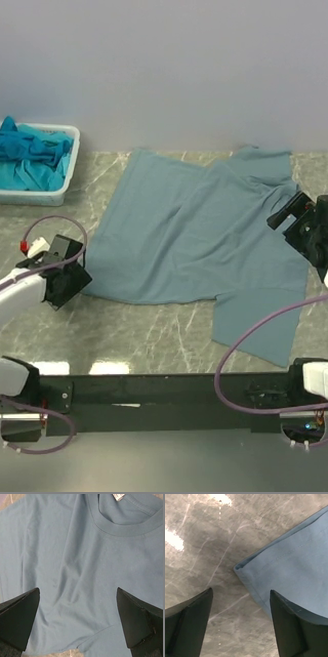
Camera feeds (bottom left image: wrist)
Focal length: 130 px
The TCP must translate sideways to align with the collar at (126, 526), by nine centimetres to the right.
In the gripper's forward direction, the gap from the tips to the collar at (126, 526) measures fifteen centimetres.
